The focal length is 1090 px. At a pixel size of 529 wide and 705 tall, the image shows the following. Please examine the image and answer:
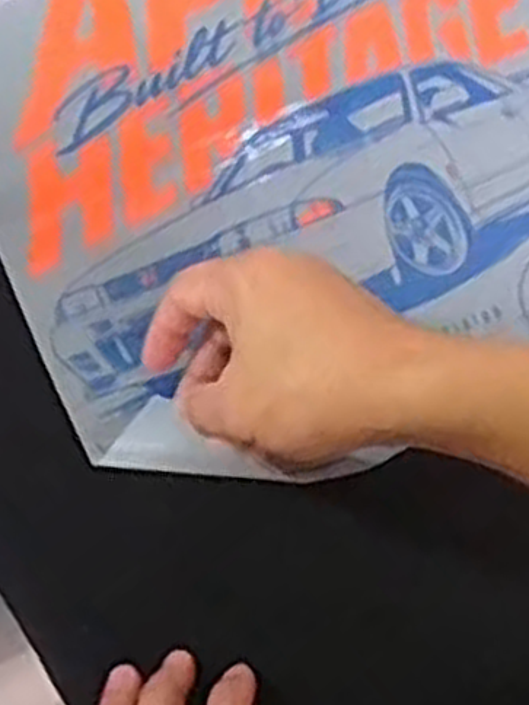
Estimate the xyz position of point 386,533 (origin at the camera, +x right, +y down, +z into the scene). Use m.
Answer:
(0.055, 0.081, 0.485)

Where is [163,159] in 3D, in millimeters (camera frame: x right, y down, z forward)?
(-49, -94, 544)

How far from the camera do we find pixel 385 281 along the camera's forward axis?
512mm

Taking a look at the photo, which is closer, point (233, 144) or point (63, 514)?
point (63, 514)

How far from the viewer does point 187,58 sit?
0.562 metres

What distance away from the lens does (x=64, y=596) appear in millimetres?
486

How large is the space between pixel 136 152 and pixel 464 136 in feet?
0.531

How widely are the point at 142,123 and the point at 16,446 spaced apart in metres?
0.173

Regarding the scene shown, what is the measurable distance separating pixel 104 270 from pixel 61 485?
105 mm

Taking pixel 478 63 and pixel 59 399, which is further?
pixel 478 63

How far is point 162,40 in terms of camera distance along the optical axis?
22.22 inches

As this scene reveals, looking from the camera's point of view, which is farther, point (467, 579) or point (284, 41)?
point (284, 41)

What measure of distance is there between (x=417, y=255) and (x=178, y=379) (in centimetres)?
12.8

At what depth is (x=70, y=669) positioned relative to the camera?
47.8 cm

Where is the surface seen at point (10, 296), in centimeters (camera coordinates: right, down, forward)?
(-11.8, -2.6, 51.7)

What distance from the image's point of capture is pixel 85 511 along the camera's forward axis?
48.5cm

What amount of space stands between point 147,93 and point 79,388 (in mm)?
159

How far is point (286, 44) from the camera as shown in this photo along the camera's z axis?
56.6cm

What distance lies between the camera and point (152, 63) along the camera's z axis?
1.842ft

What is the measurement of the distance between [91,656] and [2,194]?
224 mm

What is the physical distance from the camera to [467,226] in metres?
0.522
